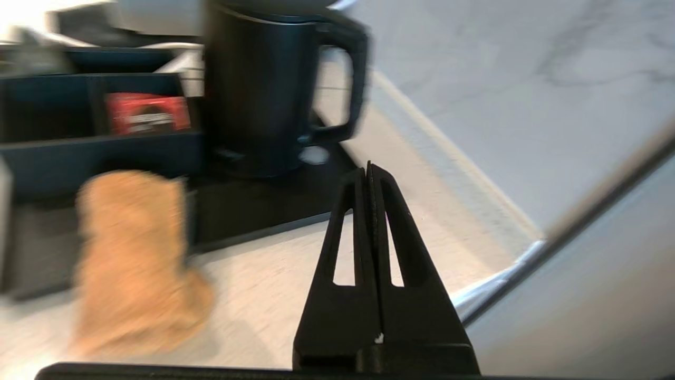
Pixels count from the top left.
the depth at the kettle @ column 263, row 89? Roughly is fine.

13 in

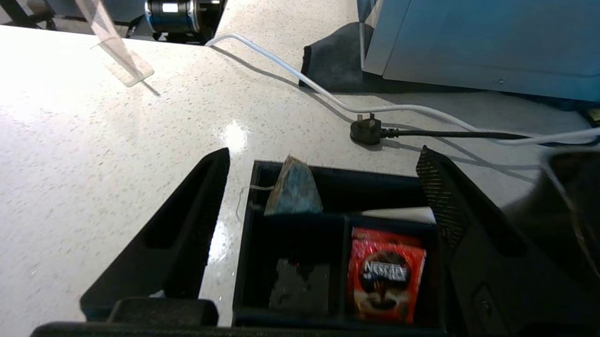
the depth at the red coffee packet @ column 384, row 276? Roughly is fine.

10 in

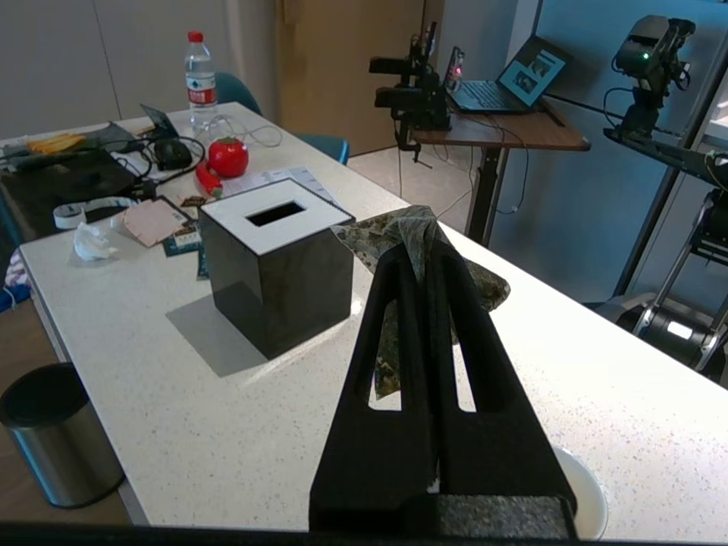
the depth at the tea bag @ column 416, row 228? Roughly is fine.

5 in

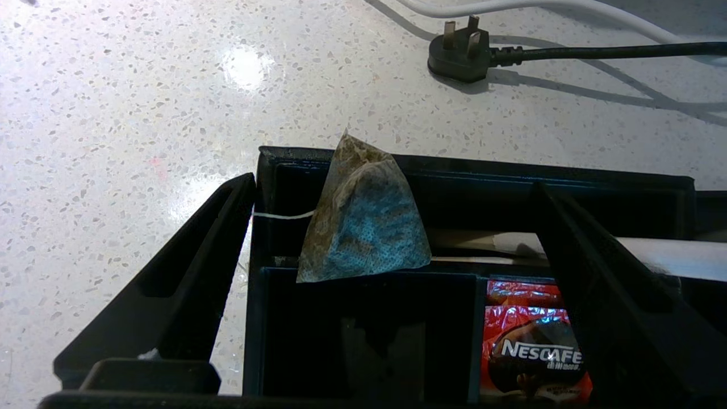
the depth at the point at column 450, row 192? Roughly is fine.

5 in

